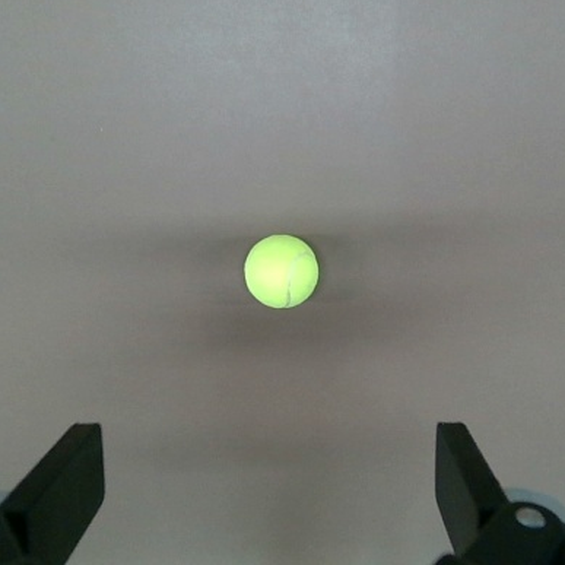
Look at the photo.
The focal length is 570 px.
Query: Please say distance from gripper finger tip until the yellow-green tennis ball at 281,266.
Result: about 300mm
